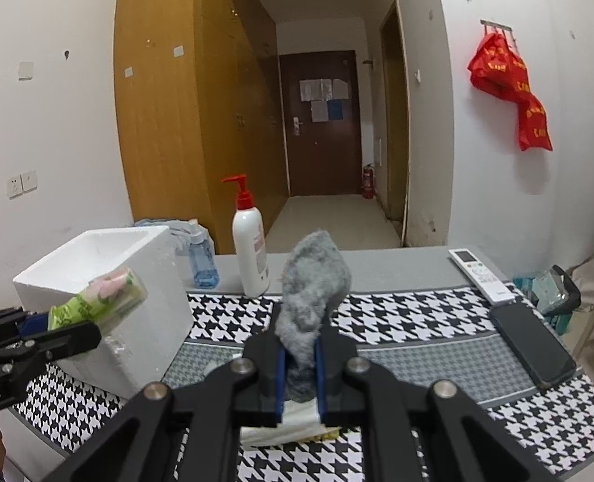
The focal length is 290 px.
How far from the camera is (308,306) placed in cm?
9.5

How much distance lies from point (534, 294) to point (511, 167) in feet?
2.385

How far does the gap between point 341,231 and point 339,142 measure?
1.598 metres

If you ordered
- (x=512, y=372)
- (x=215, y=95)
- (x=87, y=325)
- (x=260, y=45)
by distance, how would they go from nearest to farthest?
(x=87, y=325), (x=512, y=372), (x=215, y=95), (x=260, y=45)

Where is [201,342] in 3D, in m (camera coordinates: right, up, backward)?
(-0.136, -0.144, -0.369)

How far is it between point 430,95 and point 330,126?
7.921 feet

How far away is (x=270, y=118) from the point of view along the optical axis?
2.950 m

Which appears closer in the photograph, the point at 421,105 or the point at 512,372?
the point at 512,372

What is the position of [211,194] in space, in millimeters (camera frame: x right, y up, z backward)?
(-484, 262, -1540)

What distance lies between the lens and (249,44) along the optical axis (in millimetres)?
2099

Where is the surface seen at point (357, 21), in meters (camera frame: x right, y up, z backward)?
(0.820, 3.000, -2.964)

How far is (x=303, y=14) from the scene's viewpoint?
284.5 centimetres

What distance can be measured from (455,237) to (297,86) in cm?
309.9

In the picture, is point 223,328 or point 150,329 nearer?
point 150,329

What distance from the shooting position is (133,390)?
9.79 inches

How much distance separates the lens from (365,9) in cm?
260.6

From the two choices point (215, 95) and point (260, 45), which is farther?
point (260, 45)

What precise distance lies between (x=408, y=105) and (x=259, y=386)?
2.161 m

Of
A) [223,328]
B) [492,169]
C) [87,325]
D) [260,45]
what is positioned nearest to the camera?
[87,325]

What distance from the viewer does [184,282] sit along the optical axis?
0.532 meters

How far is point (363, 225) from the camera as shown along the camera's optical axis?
2808 mm

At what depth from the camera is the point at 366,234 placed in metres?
2.605

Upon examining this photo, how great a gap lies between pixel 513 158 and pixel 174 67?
1.854 meters
